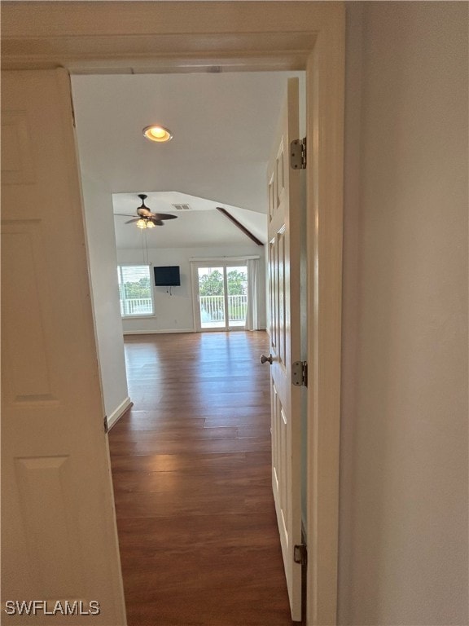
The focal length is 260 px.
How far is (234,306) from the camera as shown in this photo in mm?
7910

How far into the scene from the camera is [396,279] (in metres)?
0.63

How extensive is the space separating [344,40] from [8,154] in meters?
1.06

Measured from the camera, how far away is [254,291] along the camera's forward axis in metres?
7.70

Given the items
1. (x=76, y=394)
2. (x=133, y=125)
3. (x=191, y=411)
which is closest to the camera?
(x=76, y=394)

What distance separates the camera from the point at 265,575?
130cm

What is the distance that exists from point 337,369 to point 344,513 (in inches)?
20.8

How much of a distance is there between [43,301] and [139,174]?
79.1 inches

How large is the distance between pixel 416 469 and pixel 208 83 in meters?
1.89

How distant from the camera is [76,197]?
86cm

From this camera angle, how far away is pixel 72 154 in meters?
0.85

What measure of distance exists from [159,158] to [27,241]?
1.60 meters

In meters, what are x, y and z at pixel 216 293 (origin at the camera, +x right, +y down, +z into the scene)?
(-0.56, -0.58, 7.90)

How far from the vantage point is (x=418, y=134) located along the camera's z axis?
0.54m

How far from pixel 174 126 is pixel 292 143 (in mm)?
1243

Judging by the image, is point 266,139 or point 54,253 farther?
point 266,139

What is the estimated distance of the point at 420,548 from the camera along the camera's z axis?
582mm

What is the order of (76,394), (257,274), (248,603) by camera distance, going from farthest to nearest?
(257,274), (248,603), (76,394)

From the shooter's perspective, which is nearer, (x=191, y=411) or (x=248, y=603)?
(x=248, y=603)

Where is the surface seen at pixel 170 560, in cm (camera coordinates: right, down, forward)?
(-34, 133, 139)

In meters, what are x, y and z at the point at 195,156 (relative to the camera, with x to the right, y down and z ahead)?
(-0.32, -1.26, 2.08)

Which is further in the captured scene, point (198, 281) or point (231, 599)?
point (198, 281)

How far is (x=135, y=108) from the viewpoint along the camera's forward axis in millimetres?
1570
